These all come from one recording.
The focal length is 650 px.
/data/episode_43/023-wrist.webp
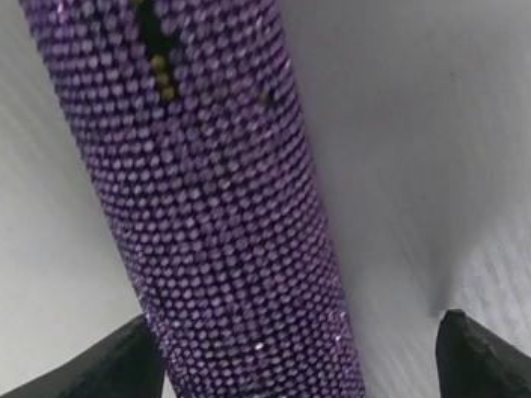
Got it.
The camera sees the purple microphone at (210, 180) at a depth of 4.3 inches.
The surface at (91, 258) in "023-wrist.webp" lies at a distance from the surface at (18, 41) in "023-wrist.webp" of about 2.1 inches.
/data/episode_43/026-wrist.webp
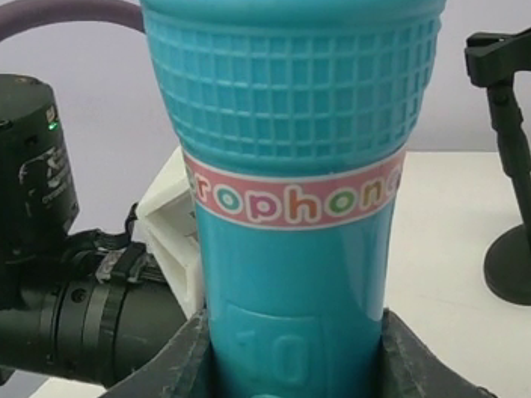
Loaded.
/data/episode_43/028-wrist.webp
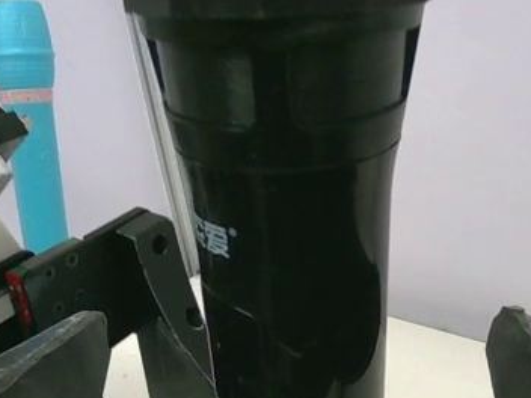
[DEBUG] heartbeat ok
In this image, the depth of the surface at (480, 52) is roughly 23.1 inches.
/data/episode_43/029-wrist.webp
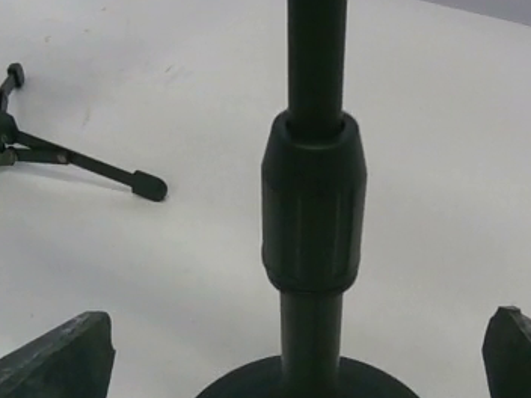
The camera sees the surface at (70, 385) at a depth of 4.8 inches.
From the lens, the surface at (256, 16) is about 24.4 inches away.
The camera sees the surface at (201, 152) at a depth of 17.8 inches.
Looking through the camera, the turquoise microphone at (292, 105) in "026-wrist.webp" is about 3.5 inches away.
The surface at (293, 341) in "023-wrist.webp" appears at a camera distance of 4.9 inches.
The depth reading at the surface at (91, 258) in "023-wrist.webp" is 6.4 inches.
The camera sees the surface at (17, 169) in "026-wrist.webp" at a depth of 9.2 inches.
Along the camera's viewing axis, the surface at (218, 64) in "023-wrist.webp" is 4.1 inches out.
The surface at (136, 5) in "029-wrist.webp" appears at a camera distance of 25.7 inches.
